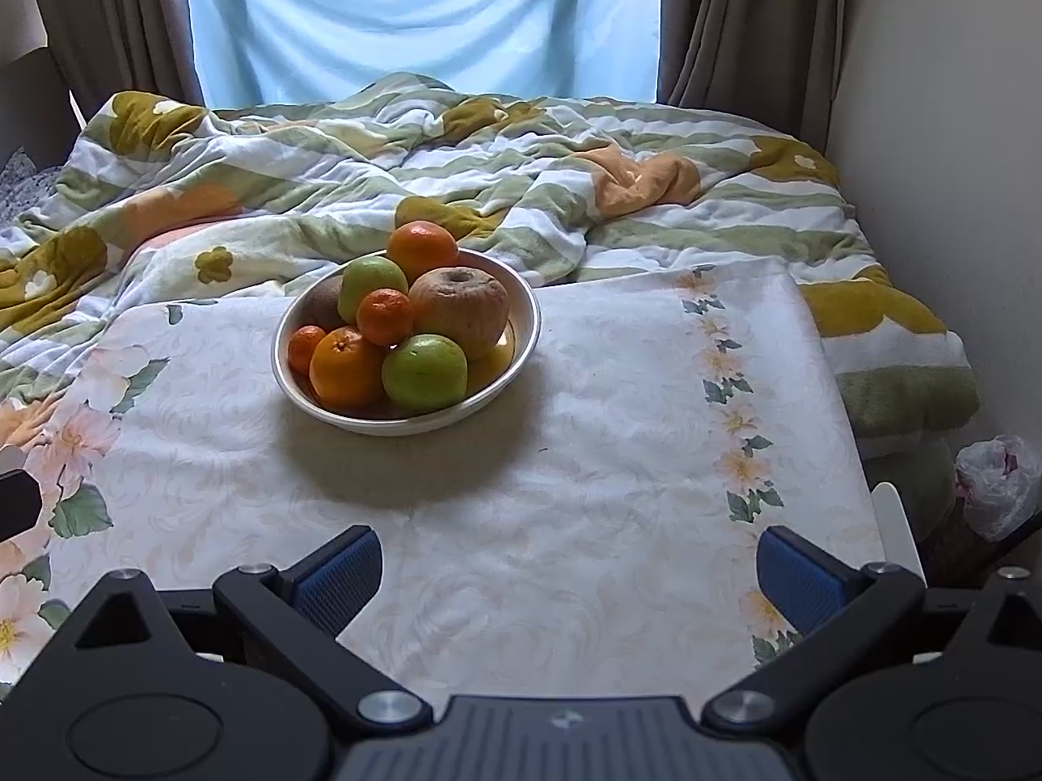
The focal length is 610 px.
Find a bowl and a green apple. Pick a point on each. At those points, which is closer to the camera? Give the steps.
Bowl: at (526, 321), depth ≈ 43.8 cm
Green apple: at (423, 376), depth ≈ 36.0 cm
Comparison: 36.0 < 43.8
Answer: green apple
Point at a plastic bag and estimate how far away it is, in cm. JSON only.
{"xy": [998, 474], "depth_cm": 67.9}
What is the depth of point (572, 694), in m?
0.279
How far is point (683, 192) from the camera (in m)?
0.982
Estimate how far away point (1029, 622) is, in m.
0.064
